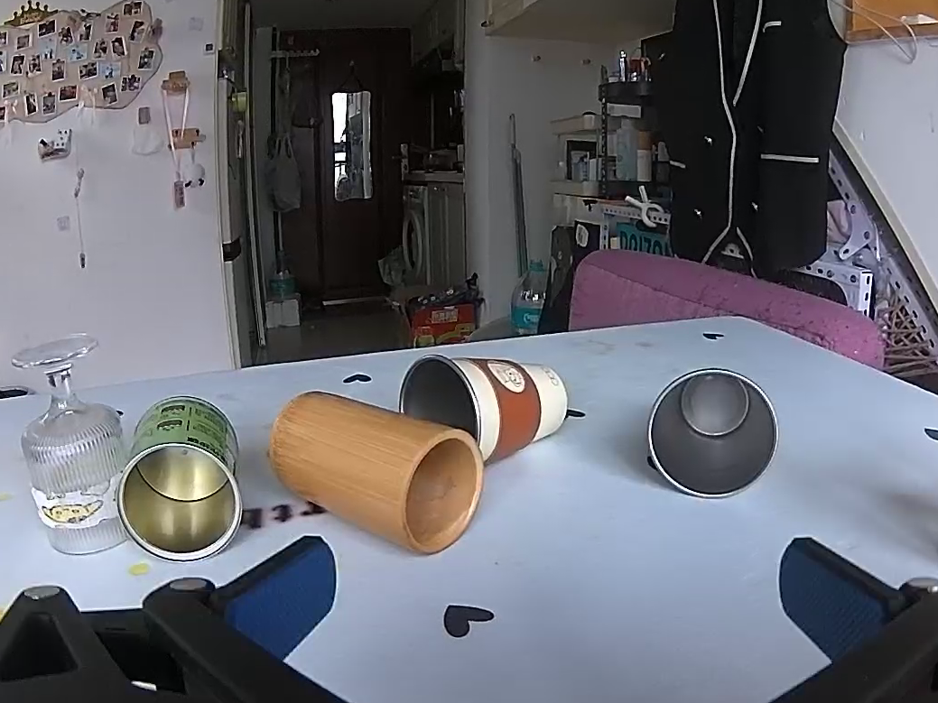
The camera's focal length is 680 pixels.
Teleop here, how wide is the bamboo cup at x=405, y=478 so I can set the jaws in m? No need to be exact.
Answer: 0.07 m
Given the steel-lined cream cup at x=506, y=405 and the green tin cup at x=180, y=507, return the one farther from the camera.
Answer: The steel-lined cream cup
